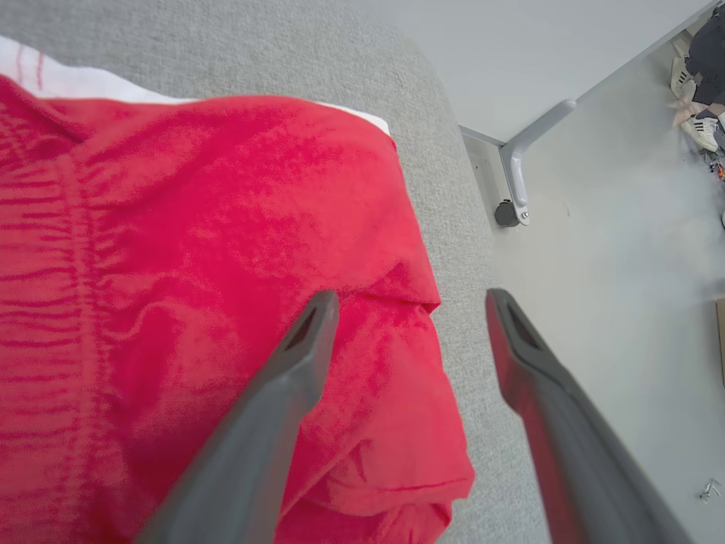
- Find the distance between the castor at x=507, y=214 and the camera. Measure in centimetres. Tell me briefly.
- Depth: 82.5 centimeters.
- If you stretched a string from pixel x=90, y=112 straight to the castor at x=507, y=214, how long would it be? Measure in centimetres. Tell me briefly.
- approx 83.2 centimeters
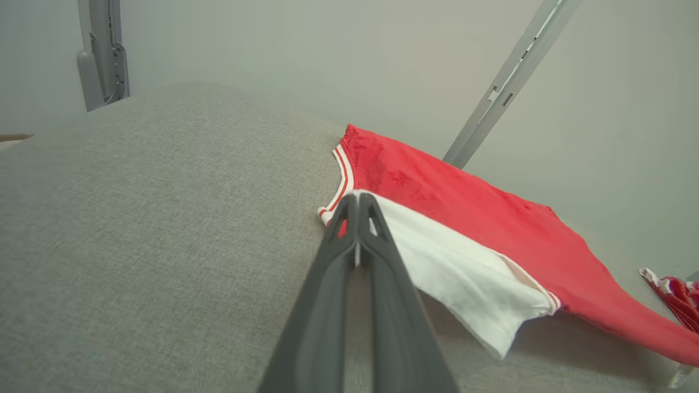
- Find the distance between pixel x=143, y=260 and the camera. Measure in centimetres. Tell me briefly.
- Depth: 18.0 centimeters.
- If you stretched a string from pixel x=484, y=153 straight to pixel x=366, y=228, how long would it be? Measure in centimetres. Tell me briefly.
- approx 81.5 centimeters
